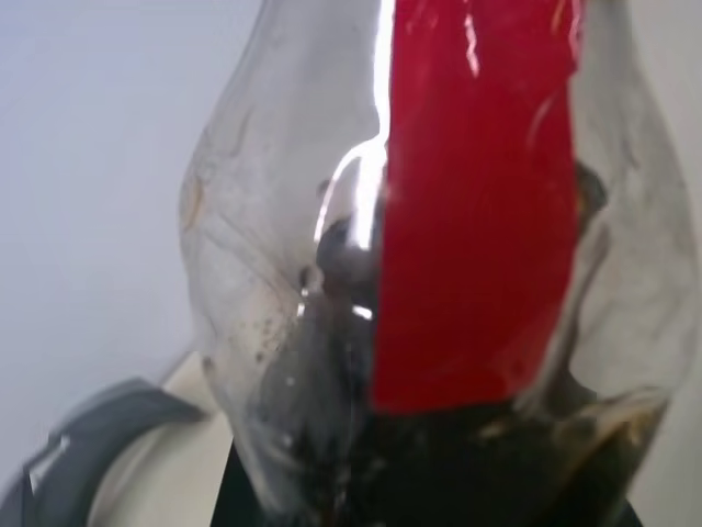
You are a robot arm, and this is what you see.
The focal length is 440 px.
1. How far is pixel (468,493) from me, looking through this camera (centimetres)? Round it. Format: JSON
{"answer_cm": 6}
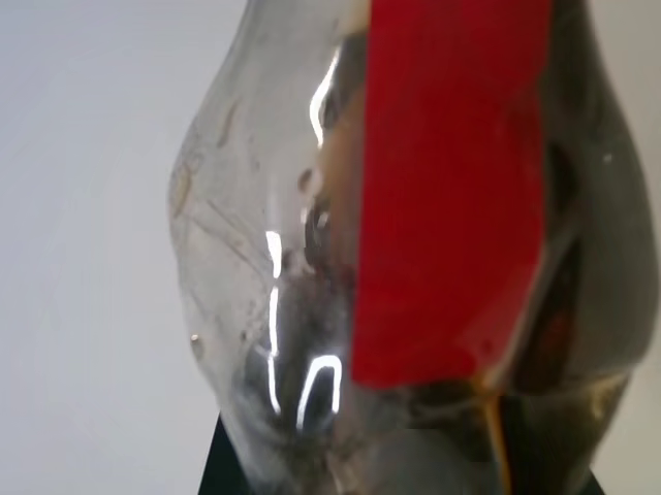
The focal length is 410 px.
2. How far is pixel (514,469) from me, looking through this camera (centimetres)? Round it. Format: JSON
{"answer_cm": 6}
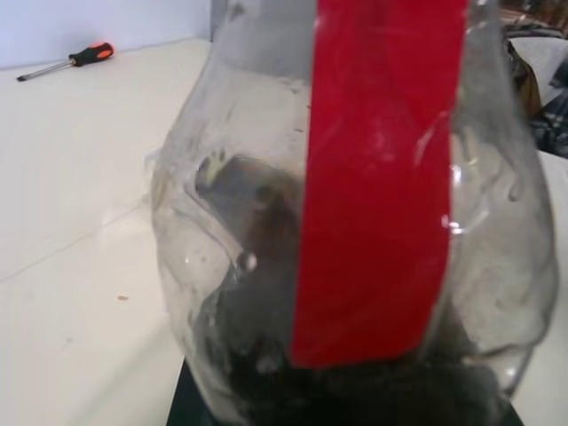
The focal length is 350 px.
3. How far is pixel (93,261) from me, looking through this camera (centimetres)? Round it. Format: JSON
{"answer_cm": 26}
